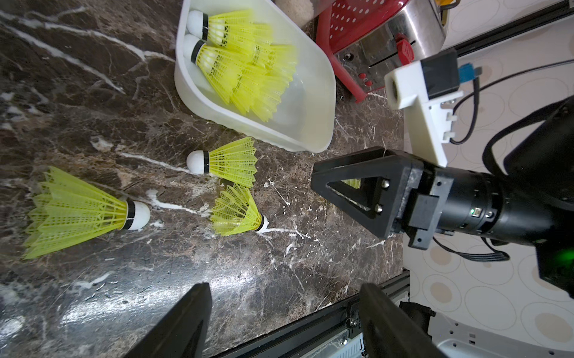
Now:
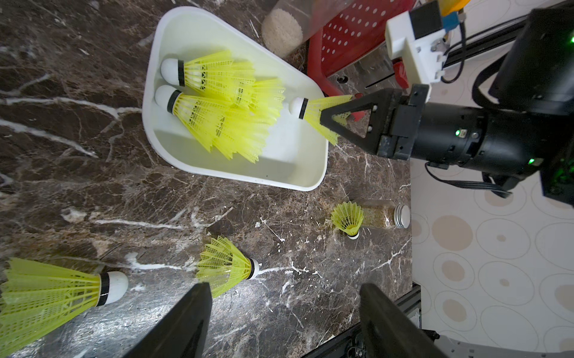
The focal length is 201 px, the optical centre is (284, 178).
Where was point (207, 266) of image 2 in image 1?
[221, 214]
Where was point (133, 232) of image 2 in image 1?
[155, 170]
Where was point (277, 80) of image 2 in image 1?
[292, 47]
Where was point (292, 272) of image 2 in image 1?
[296, 236]
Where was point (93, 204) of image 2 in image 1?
[119, 137]
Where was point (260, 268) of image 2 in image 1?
[267, 225]
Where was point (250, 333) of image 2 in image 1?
[256, 286]
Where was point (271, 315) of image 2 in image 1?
[276, 272]
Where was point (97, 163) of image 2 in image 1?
[124, 99]
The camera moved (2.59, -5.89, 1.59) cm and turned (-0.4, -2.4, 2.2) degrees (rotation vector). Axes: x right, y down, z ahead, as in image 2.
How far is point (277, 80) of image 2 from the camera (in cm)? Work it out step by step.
Same point in image 1: (292, 47)
Lens distortion: small, but non-square pixels can throw off triangulation
Depth ≈ 29.1 cm
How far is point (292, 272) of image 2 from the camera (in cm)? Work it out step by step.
Same point in image 1: (296, 236)
Lens distortion: small, but non-square pixels can throw off triangulation
Depth ≈ 35.1 cm
